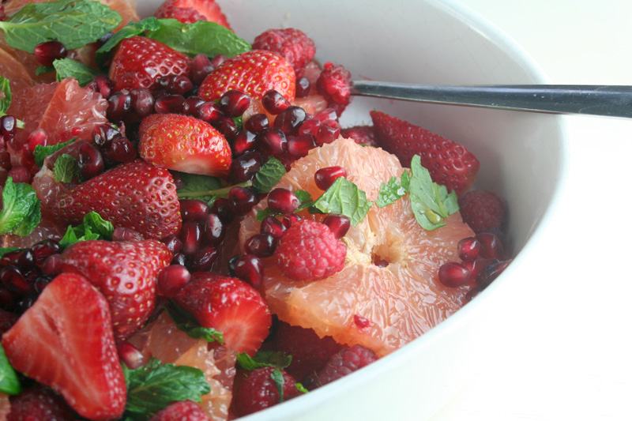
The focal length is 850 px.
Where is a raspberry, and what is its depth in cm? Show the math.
Pixel: (310, 252)
Endpoints: (276, 249), (346, 254)
Size in the image = sqrt((346 - 276)^2 + (254 - 249)^2) = 70 px
Real size: about 1.9 cm
Distance = focal length * real size / size in the image = 850 * 1.9 / 70 = 23.1 cm
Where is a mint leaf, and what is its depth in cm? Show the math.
Pixel: (198, 38)
Endpoints: (148, 30), (250, 46)
Size in the image = sqrt((250 - 148)^2 + (46 - 30)^2) = 103 px
Real size: about 3.8 cm
Distance = focal length * real size / size in the image = 850 * 3.8 / 103 = 31.4 cm
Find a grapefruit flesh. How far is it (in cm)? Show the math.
Pixel: (364, 272)
Endpoints: (317, 148), (405, 342)
Size in the image = sqrt((405 - 317)^2 + (342 - 148)^2) = 213 px
Real size: about 6.2 cm
Distance = focal length * real size / size in the image = 850 * 6.2 / 213 = 24.7 cm
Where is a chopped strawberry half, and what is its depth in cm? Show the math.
Pixel: (126, 200)
Endpoints: (58, 200), (178, 203)
Size in the image = sqrt((178 - 58)^2 + (203 - 200)^2) = 120 px
Real size: about 3.5 cm
Distance = focal length * real size / size in the image = 850 * 3.5 / 120 = 24.8 cm
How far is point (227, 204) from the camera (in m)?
0.261
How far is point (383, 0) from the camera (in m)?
0.326
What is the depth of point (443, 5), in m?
0.312
